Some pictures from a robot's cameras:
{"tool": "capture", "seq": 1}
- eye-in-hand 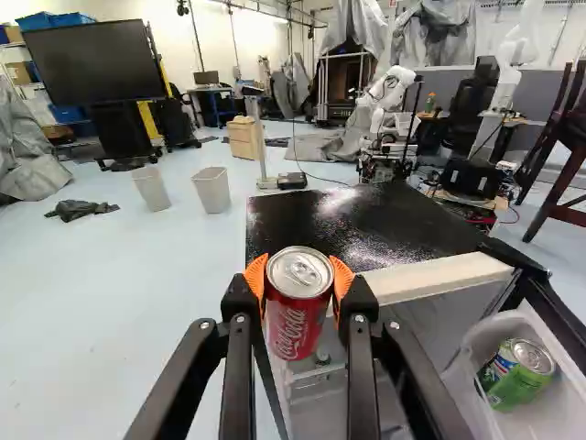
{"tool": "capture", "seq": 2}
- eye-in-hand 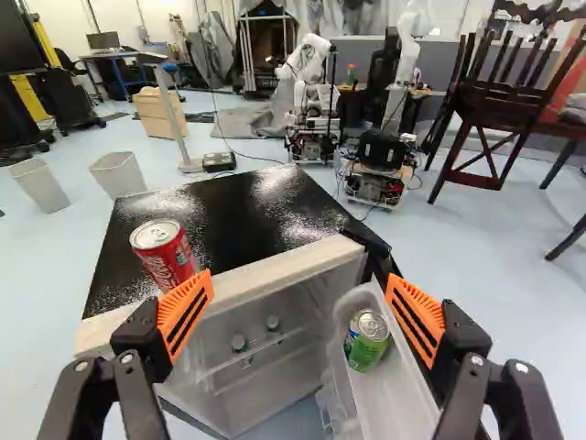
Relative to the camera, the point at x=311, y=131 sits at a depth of 2.27 m.
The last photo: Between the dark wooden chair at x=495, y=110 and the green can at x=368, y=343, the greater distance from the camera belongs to the dark wooden chair.
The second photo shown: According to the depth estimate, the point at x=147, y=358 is 0.11 m from the camera.
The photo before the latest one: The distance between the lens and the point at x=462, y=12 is 2.75 m.
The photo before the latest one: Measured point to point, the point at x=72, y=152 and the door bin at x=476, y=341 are 6.75 m apart.
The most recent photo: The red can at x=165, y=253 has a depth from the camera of 0.26 m.
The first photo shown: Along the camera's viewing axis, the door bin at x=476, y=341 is 0.36 m out.
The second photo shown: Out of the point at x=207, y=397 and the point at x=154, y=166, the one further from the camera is the point at x=154, y=166.
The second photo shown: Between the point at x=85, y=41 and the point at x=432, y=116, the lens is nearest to the point at x=432, y=116.
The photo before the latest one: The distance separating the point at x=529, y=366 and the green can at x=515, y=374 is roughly 0.02 m.
